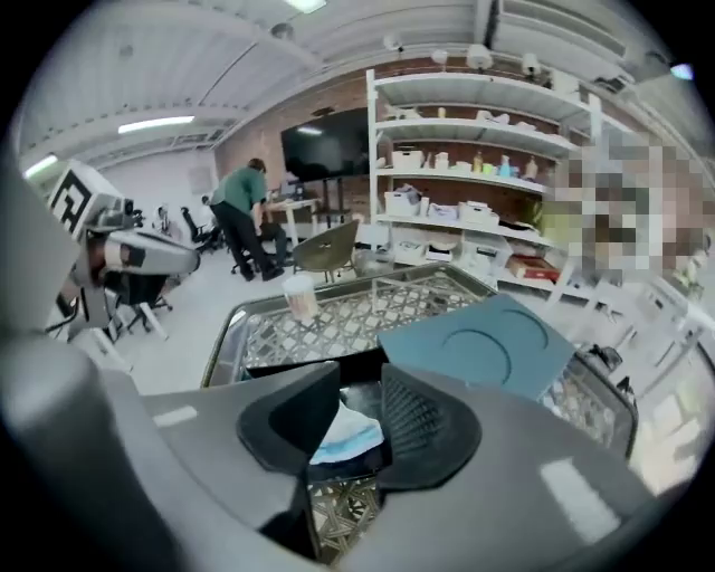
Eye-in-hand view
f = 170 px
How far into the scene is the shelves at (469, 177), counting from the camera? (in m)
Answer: 1.062 m.
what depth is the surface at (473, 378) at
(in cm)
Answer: 13.7 cm.
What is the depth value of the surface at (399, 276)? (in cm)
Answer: 46.5 cm.
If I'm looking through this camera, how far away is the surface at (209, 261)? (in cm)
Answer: 251.4 cm.
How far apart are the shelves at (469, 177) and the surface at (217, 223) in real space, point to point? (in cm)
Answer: 441.4 cm.
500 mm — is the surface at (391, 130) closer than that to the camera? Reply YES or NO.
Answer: NO.
